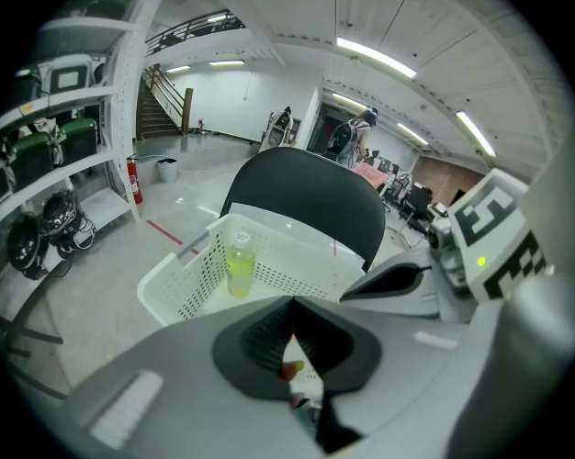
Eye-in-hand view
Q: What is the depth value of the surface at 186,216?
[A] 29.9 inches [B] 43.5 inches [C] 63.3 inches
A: [B]
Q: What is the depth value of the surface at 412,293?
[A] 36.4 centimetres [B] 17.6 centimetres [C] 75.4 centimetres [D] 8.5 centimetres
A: [D]
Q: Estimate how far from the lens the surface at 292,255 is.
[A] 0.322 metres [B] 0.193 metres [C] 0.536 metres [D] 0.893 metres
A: [A]
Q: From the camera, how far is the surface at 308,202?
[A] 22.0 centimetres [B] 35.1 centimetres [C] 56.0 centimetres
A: [B]
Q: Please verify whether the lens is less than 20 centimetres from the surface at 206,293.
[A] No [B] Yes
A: [A]
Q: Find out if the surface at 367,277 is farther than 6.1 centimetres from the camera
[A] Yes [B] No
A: [A]
